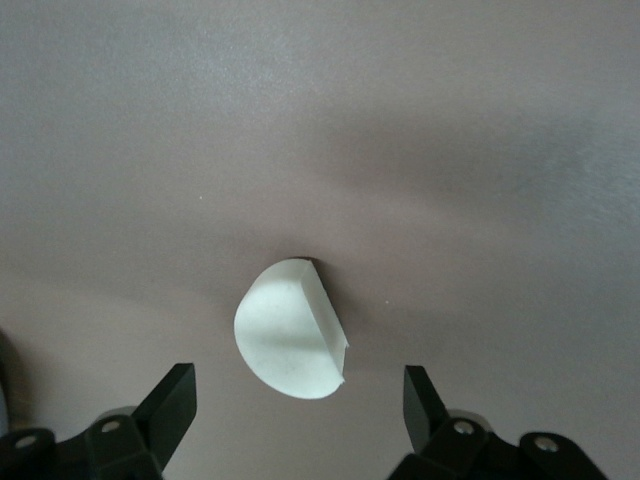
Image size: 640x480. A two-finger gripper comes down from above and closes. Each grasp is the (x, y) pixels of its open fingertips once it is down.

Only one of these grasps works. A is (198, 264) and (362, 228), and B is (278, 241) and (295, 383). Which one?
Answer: B

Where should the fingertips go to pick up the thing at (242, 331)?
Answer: [[217, 328], [376, 311]]

